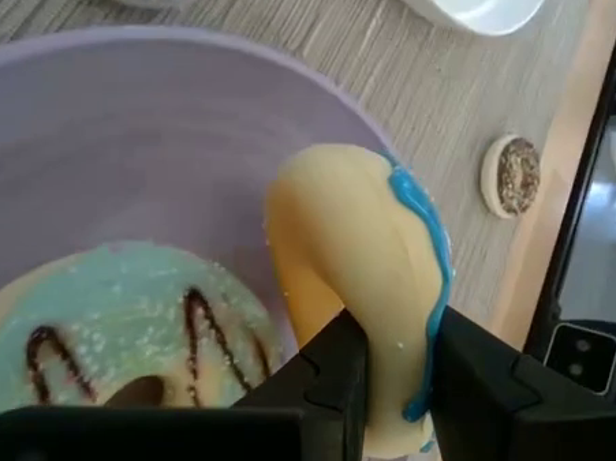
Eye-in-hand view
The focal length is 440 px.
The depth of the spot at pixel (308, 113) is 14.9 centimeters.
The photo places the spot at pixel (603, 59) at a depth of 38.0 centimeters.
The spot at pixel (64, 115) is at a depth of 10.8 centimeters.
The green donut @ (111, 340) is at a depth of 10.0 centimeters.
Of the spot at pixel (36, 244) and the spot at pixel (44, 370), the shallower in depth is the spot at pixel (44, 370).
